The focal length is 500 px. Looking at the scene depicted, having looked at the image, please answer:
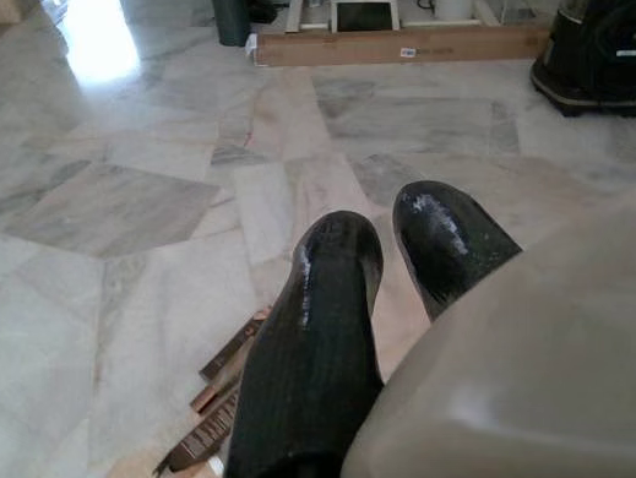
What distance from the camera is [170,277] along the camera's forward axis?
1026mm

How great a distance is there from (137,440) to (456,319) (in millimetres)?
845

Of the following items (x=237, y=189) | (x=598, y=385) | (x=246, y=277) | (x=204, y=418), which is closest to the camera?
(x=598, y=385)

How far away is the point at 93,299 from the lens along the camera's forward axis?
3.290ft

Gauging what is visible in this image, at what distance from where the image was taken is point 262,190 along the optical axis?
3.954 feet

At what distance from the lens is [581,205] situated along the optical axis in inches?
42.85

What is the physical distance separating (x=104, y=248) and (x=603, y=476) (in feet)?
3.81

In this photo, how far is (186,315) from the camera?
37.63 inches

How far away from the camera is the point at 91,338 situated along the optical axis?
0.94m

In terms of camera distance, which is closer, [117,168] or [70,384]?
[70,384]

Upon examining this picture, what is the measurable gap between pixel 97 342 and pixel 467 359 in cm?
98.3

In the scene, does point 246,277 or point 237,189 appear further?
point 237,189

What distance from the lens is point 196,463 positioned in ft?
2.45

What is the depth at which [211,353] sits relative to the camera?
0.89 meters

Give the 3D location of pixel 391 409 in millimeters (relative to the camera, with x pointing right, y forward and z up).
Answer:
(10, 64, -22)

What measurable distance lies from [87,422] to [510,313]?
2.980 ft

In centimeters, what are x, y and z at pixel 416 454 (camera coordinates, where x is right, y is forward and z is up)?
(1.2, 5.7, -2.5)

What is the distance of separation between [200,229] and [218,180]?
0.573 ft

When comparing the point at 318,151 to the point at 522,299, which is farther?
the point at 318,151

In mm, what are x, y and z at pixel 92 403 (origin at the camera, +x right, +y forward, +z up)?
(-377, 847, -276)

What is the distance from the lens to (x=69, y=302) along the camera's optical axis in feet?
3.29

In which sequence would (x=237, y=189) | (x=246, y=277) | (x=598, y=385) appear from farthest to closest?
1. (x=237, y=189)
2. (x=246, y=277)
3. (x=598, y=385)

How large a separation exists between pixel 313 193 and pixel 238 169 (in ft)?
0.71
